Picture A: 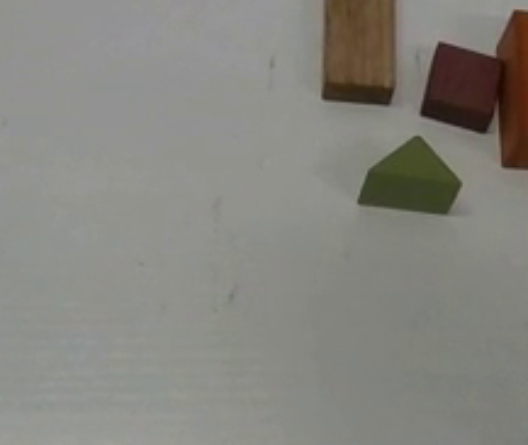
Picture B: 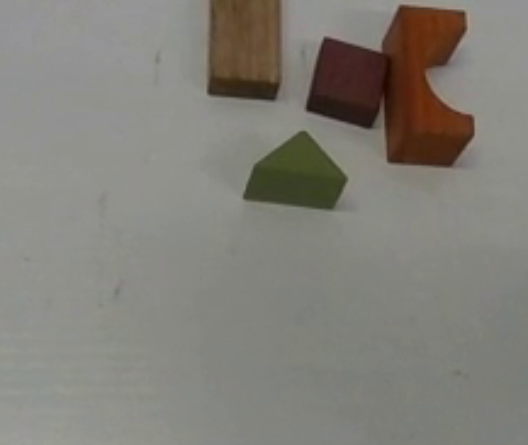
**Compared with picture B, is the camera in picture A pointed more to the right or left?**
Left

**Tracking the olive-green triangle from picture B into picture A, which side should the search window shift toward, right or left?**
Right

